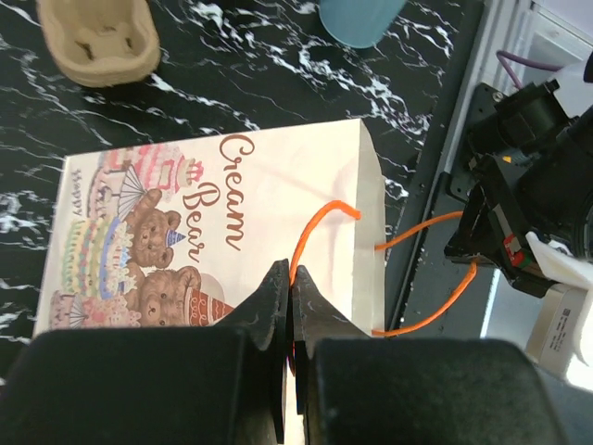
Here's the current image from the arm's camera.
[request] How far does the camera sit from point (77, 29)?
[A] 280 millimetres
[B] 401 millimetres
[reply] B
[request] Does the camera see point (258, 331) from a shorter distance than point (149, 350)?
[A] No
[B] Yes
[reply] A
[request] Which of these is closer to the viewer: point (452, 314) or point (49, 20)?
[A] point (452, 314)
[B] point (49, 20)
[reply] B
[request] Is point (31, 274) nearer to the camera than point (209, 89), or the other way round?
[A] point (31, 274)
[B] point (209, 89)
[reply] A
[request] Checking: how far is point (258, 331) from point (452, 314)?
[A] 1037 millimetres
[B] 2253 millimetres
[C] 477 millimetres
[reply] C
